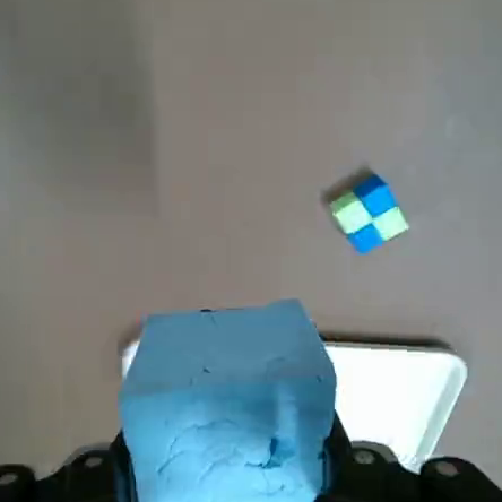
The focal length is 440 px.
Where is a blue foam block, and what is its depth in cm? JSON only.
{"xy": [228, 394], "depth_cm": 12.7}
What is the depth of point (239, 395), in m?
0.127
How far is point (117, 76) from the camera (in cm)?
27.9
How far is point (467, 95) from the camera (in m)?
0.292
